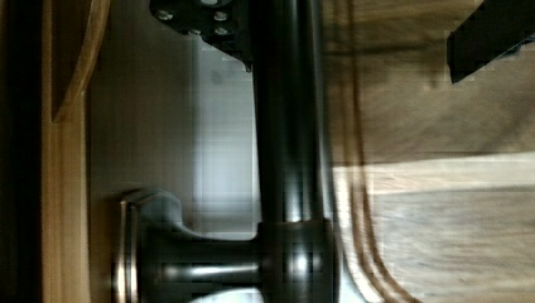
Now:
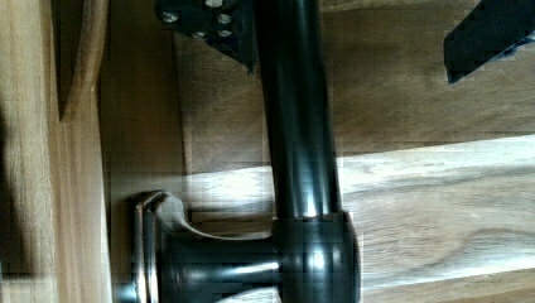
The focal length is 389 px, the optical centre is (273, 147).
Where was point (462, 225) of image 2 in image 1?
out of view
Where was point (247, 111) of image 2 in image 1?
out of view
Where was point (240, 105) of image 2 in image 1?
out of view
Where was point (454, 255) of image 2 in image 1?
out of view
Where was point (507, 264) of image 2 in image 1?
out of view
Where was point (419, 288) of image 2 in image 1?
out of view
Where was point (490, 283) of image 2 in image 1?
out of view
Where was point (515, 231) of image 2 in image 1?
out of view
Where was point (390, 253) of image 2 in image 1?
out of view
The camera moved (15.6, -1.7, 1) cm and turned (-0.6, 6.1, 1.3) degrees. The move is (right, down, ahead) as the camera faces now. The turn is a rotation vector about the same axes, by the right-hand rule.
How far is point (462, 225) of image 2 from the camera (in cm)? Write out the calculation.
In image 1: out of view, so can't triangulate
Depth by eye ≈ 19.1 cm
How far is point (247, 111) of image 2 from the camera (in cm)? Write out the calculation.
In image 1: out of view, so can't triangulate
Depth by eye ≈ 19.0 cm
